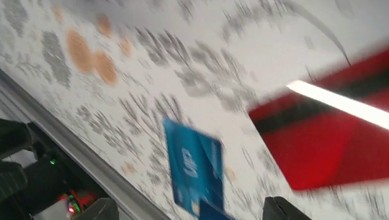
**Question:** Distance of point column 233, row 178 from the lens?
**Answer:** About 200 mm.

**Question:** Tell me if point column 57, row 35 is farther away than the red card seen at column 371, row 127. Answer yes or no.
**Answer:** Yes.

**Question:** which is nearer, point column 287, row 41 or point column 7, row 93
**Answer:** Point column 287, row 41.

**Question:** How far off is point column 251, row 119 from whoever took this picture?
**Answer:** About 169 mm.

**Question:** For this image, determine the depth of point column 123, row 203.
**Answer:** About 341 mm.

**Question:** Tell me how far into the scene point column 105, row 11 sits, measured from the camera.
**Answer:** About 222 mm.

**Question:** How far off is point column 233, row 178 from point column 287, row 41?
**Answer:** About 99 mm.

